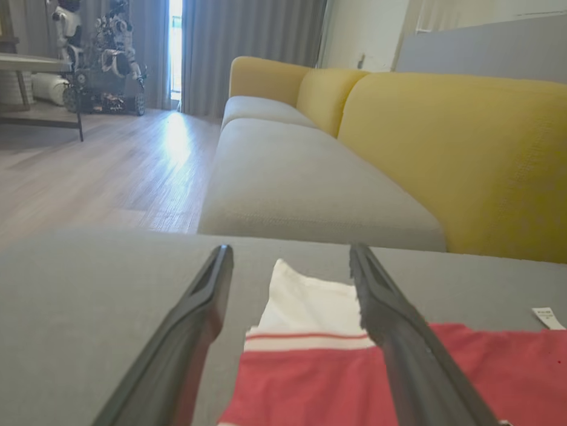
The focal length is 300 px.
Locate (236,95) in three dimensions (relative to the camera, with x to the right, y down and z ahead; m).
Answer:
(-0.427, -1.063, 2.734)

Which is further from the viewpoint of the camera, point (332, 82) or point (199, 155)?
point (199, 155)

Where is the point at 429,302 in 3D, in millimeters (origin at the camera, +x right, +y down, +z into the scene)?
(168, 102, 329)

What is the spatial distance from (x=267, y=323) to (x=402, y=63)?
180.3 centimetres

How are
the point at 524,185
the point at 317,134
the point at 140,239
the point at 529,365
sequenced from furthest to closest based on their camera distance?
the point at 317,134
the point at 524,185
the point at 140,239
the point at 529,365

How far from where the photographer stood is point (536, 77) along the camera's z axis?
2.839ft

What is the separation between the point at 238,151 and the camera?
910 millimetres

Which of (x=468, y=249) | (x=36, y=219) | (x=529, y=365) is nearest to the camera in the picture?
(x=529, y=365)

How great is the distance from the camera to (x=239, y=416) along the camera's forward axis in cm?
18.9

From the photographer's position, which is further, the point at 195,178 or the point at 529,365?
the point at 195,178

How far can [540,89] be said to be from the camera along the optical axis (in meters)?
0.592

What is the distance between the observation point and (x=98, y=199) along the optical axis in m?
1.244

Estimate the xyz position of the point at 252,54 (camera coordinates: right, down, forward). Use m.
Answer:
(-0.338, -1.743, 3.319)

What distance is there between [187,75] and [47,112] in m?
1.407

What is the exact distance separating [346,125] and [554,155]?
1.017 meters

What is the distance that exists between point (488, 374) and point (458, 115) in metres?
0.694

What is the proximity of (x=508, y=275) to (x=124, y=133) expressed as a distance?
2459 millimetres

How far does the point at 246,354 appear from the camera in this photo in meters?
0.233

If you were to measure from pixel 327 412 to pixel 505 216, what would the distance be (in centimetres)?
62.7

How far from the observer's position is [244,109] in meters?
1.873

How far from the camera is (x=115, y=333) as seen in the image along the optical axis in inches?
9.48

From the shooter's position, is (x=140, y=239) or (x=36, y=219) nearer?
(x=140, y=239)

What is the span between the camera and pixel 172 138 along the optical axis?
2339 mm
